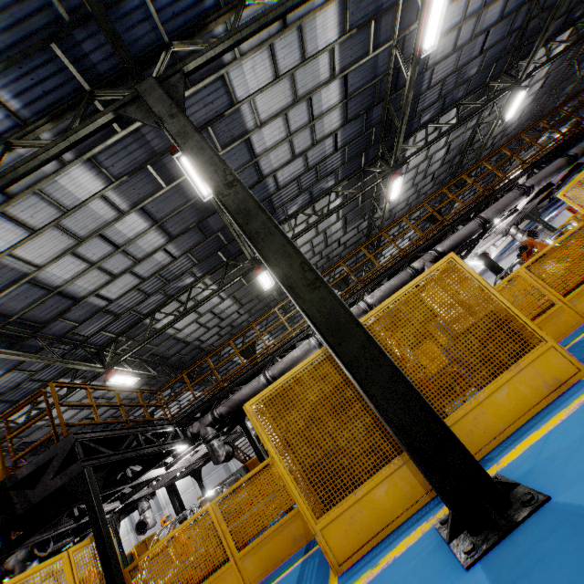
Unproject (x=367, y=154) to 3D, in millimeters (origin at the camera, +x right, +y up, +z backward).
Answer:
(3400, 6202, -13188)

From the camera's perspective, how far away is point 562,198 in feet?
21.9

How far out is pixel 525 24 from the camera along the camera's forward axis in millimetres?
12375

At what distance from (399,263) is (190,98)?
812 cm

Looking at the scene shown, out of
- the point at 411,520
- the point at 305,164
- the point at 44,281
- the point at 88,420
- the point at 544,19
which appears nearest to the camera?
the point at 411,520

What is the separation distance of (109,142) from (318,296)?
6.87 m

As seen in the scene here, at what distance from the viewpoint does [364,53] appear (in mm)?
9164

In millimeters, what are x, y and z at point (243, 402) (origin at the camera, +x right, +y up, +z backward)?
(-1540, -3497, -9211)

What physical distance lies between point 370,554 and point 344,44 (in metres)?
11.5

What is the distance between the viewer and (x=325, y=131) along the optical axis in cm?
1070

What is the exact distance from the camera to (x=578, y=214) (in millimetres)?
18312

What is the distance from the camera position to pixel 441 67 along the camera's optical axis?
38.3ft

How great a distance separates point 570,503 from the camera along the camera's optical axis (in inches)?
81.7

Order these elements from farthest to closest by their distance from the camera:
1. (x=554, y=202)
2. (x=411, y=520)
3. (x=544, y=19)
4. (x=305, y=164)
(x=554, y=202) > (x=544, y=19) > (x=305, y=164) > (x=411, y=520)

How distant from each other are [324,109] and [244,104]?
3.13 meters

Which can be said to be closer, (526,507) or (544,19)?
(526,507)

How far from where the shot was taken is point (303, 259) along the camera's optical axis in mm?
3562

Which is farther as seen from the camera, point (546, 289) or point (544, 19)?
point (544, 19)

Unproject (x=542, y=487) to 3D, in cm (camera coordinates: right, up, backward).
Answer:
(207, -162, -241)

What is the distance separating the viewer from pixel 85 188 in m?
7.45

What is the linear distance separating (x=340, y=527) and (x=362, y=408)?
1.42 meters

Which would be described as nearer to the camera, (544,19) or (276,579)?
(276,579)

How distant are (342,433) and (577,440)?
2.38m
